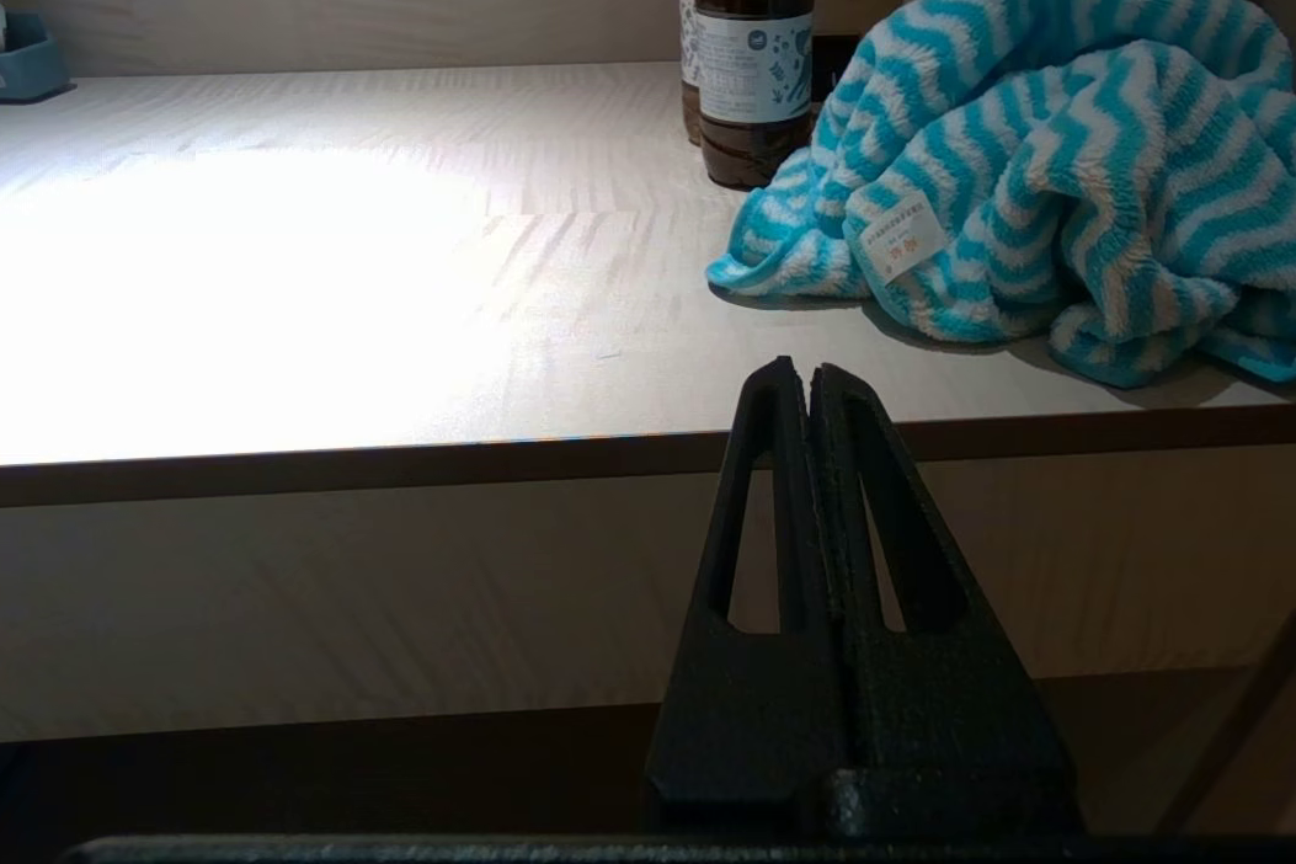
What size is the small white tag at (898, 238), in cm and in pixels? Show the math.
Real span: about 3.0 cm
Opposite edges: (868, 258), (935, 216)
Span in the image = sqrt((935 - 868)^2 + (258 - 216)^2) = 79 px
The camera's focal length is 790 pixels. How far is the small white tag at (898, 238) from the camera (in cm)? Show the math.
Distance from the camera = focal length * real span / span in the image = 790 * 3.0 / 79 = 30.0 cm
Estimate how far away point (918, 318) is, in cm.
32.1
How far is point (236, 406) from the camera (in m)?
0.301
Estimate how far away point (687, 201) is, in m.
0.453
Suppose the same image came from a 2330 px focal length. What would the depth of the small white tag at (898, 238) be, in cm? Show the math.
Distance from the camera = focal length * real span / span in the image = 2330 * 3.0 / 79 = 88.5 cm
